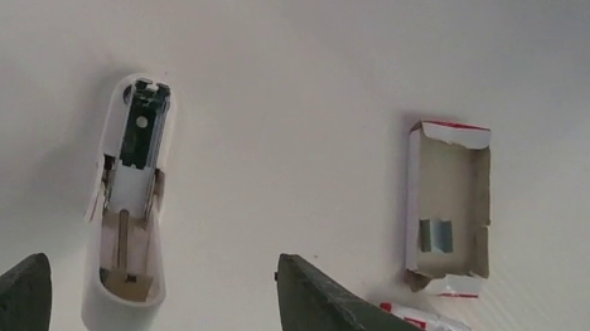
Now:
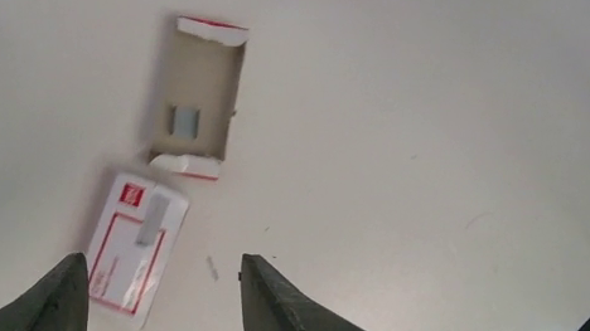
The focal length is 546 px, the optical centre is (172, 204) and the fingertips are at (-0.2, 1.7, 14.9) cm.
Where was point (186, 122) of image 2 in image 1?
[437, 236]
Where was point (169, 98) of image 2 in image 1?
[419, 212]
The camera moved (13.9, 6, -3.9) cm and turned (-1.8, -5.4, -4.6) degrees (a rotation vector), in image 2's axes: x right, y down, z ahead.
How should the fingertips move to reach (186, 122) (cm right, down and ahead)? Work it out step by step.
Same point in image 1: (437, 236)
Lens distortion: small
Without the rotation = (437, 236) rotated by (1.8, 5.4, 4.6) degrees = (500, 244)
Parallax in x = 500 - 186 = 314 px
Pixels from centre = 500 - 172 = 328 px
Depth = (focal length * move right - pixels from centre * move ahead) / parallax = (546 * 13.9 - 328 * (-3.9)) / 314 = (7589.4 - (-1279.2)) / 314 = 8868.6 / 314 = 28.2 cm
Right of the camera = (x - centre x) * depth / focal length = (186 - 172) * 28.2 / 546 = 0.7 cm
Down from the camera = (y - centre y) * depth / focal length = (122 - 204) * 28.2 / 546 = -4.2 cm
Offset = (right, down, depth) - fingertips = (0.7, -4.2, 28.2) - (-0.2, 1.7, 14.9) = (0.9, -5.9, 13.3) cm
Would the fingertips close on that exact spot? no
